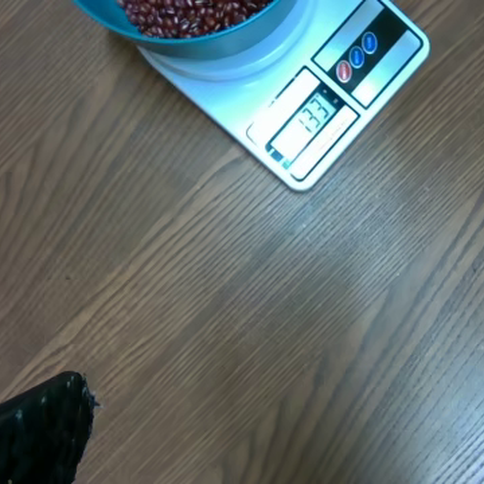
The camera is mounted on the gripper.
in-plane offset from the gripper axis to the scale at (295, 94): Left by 0.01 meters, up by 0.03 meters.
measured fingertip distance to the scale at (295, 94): 0.27 meters.
